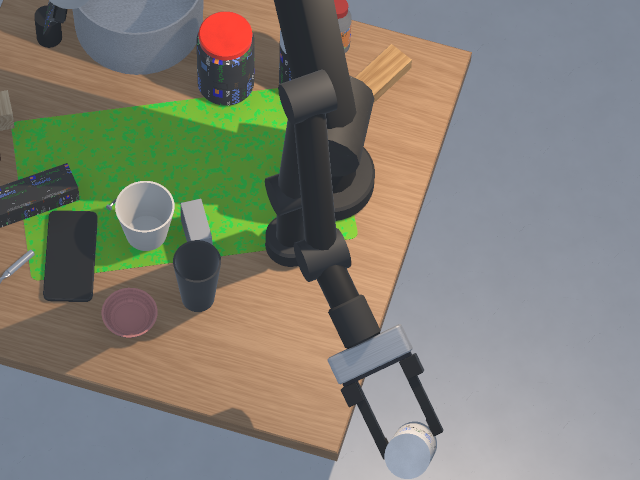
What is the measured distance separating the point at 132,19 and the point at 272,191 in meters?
0.485

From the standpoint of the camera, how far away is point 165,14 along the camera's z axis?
4.470 meters

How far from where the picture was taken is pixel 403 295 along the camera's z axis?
16.173 ft

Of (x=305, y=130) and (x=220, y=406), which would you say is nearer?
(x=305, y=130)

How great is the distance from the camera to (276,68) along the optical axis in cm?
443.2

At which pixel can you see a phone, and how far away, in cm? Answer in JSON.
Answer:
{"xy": [70, 256], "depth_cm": 425.8}

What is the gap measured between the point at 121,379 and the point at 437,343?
0.857 meters

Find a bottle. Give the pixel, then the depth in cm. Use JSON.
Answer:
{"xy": [410, 450], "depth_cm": 385.1}

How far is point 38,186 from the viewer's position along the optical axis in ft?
14.042

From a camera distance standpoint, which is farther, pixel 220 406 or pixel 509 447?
pixel 509 447

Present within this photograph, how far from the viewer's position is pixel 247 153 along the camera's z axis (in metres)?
4.359

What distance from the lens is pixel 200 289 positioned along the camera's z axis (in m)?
4.153

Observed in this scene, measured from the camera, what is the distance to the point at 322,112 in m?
3.848

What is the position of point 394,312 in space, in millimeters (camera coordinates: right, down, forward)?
(124, 121, 4914)

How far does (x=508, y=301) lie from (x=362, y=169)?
70.0 cm

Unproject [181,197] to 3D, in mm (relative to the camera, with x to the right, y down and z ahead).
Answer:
(-203, -62, 4320)

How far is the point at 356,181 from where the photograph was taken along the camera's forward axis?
429.9cm

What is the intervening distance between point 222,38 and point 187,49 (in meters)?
0.146
